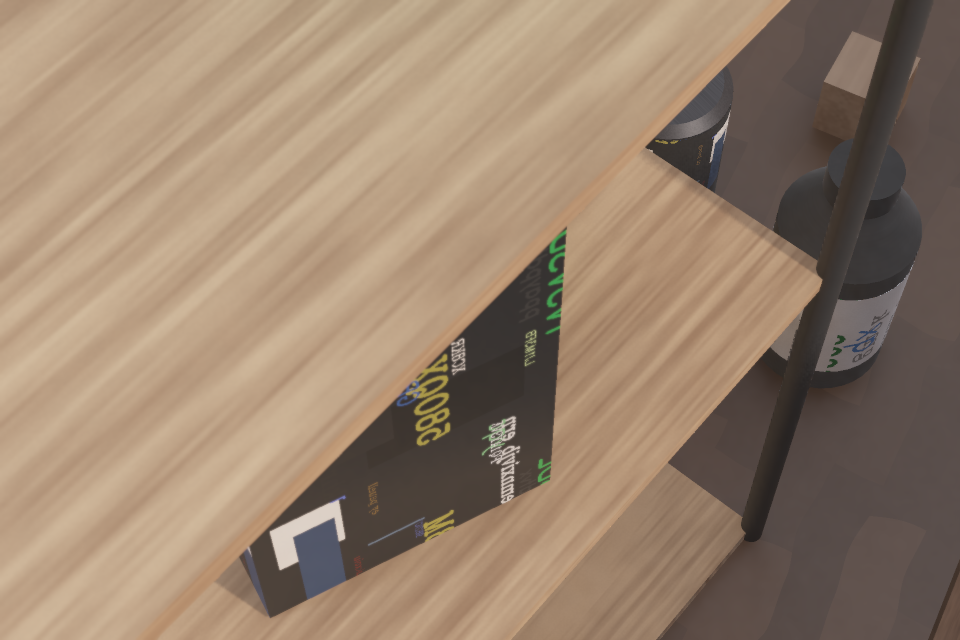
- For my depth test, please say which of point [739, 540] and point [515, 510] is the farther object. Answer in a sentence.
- Point [739, 540], it's more distant.
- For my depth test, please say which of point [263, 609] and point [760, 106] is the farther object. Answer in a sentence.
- Point [760, 106], it's more distant.
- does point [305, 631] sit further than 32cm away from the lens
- yes
